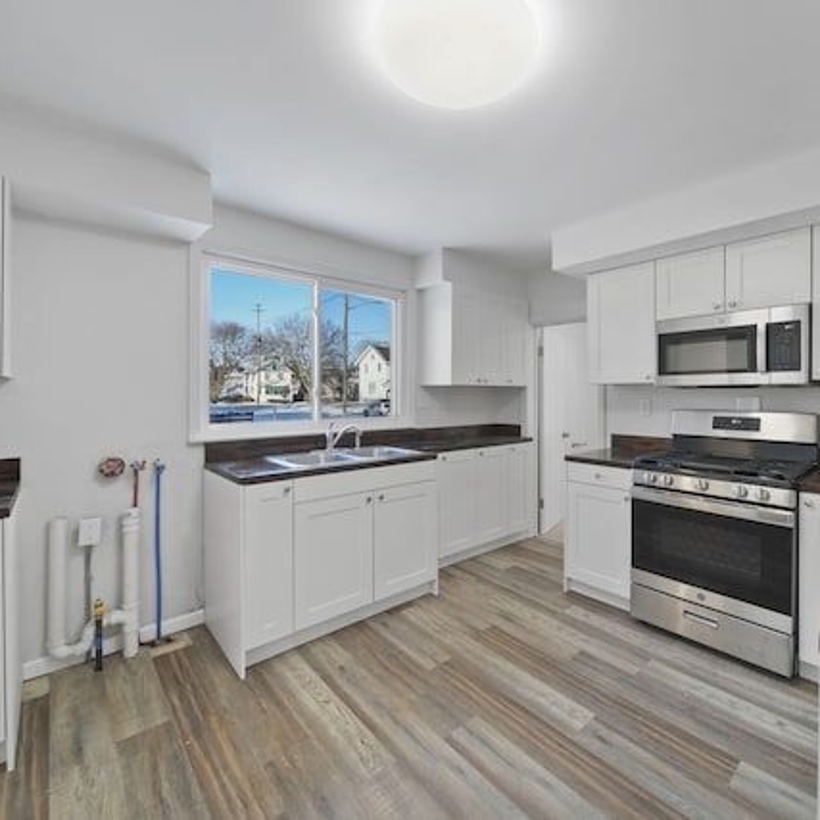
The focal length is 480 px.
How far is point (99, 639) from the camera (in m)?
2.365
